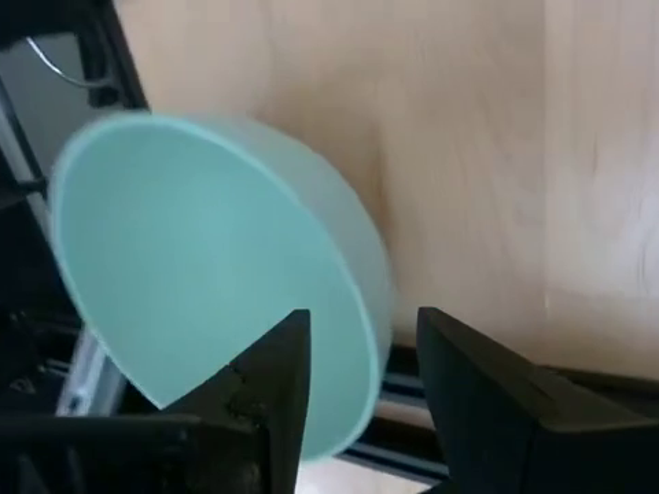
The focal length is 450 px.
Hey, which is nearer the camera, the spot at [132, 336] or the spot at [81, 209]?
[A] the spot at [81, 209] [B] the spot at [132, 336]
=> A
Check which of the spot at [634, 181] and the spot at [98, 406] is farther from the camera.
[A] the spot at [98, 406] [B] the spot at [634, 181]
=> A
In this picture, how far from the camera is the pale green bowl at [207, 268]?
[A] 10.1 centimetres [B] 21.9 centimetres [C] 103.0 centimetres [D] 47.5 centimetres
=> B
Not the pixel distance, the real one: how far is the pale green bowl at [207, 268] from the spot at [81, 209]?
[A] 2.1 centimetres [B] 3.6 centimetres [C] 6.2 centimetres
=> C
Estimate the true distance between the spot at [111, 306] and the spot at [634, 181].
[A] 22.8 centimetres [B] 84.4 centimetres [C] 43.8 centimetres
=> A
